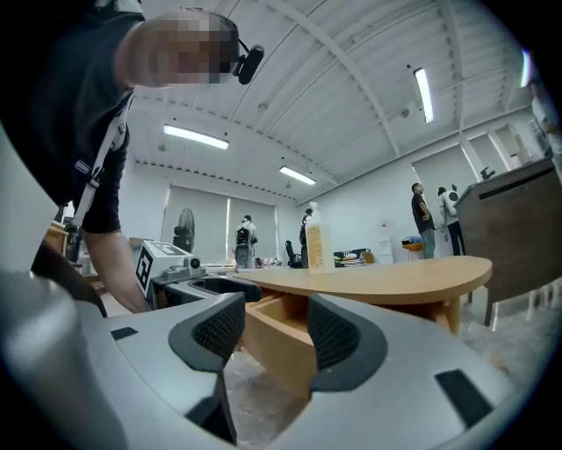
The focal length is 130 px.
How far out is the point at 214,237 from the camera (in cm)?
348.7

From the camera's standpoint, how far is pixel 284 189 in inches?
174.40

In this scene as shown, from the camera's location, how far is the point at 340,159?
296.4 centimetres

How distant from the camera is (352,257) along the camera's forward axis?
3.02 metres

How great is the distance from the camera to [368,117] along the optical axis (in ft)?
5.76

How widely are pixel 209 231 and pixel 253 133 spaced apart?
2674mm

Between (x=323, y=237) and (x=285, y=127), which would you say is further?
(x=285, y=127)

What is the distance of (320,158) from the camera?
9.779ft

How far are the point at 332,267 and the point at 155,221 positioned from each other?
12.481 feet

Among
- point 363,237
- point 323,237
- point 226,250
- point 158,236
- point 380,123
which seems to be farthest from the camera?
point 226,250

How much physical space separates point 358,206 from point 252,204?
128.18 inches

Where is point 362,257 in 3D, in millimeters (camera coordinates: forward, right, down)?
(2584, 1837, 633)

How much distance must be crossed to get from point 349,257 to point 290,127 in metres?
3.21

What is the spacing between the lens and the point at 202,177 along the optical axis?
3.33m

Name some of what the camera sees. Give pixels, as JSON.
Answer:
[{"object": "drawer", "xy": [282, 339]}]

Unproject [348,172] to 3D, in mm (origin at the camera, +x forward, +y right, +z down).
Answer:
(3476, 2063, -1623)

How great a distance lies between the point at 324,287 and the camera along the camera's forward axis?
25.9 centimetres

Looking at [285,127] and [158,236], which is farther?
[158,236]
